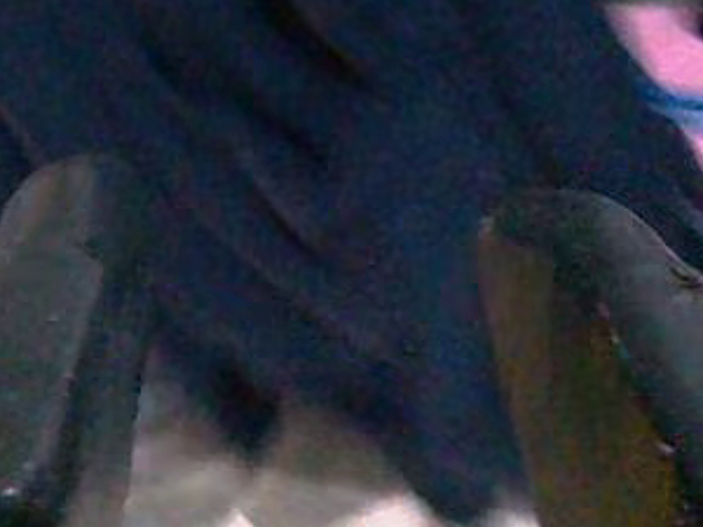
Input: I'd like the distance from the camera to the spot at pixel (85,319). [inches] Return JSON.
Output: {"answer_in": 2.8}
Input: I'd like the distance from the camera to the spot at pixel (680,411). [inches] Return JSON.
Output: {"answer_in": 2.6}
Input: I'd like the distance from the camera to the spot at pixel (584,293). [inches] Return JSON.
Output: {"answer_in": 3.1}
